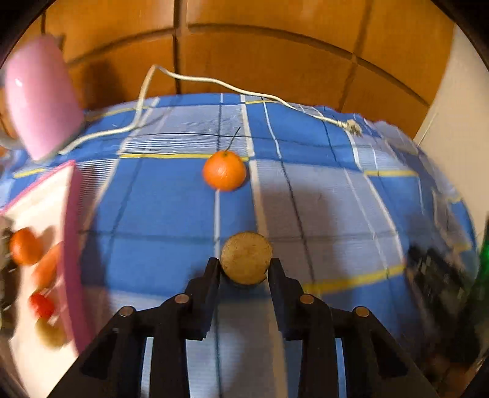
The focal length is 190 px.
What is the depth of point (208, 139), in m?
0.228
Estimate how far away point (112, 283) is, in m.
0.113
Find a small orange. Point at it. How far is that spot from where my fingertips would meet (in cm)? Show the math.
Where the fingertips would meet: at (242, 262), depth ≈ 13.1 cm
Small orange: at (225, 171), depth ≈ 16.2 cm
Ahead = object depth - fingertip depth = 16.2 - 13.1 = 3.1 cm
Right of the fingertips ≈ -1.5 cm
Down from the fingertips ≈ -7.1 cm
Distance = sqrt(ahead^2 + right^2 + down^2) = sqrt(3.1^2 + (-1.5)^2 + (-7.1)^2) = 7.9 cm
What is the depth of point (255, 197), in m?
0.182
